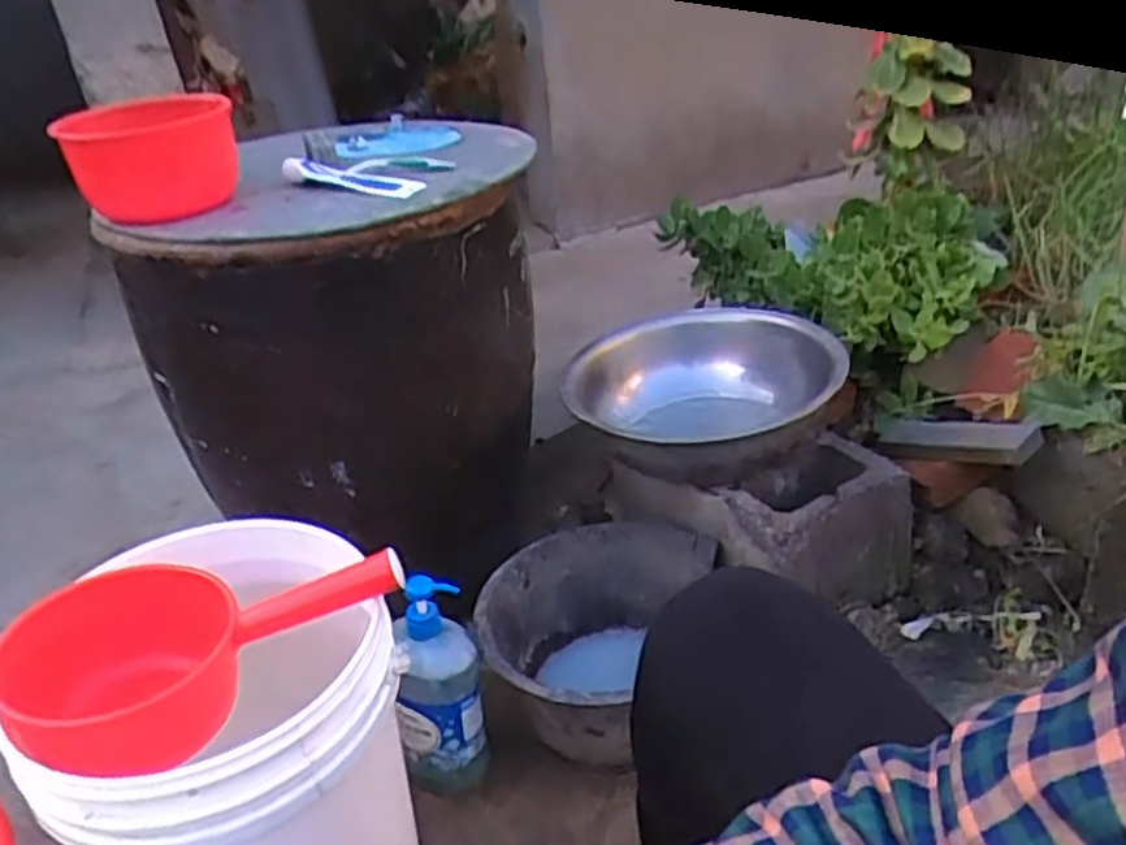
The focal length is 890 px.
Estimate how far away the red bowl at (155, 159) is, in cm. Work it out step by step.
Opposite edges: (47, 132), (234, 132)
True span ≈ 19.7 cm
Apparent span = 234 - 47 = 187 px
Depth = focal length × true span / apparent span = 890 × 19.7 / 187 = 93.8 cm
